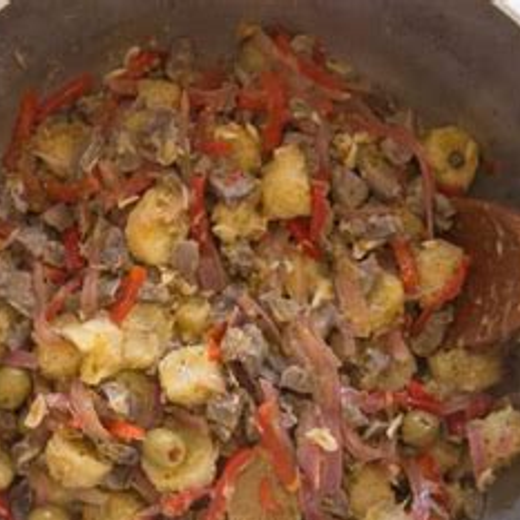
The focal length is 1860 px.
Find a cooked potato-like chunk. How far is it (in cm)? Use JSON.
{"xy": [157, 224], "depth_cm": 76.0}
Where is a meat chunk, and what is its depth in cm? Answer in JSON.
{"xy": [3, 284], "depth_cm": 75.9}
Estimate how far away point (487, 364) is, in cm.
77.2
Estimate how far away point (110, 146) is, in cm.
77.2
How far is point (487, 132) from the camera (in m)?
0.770
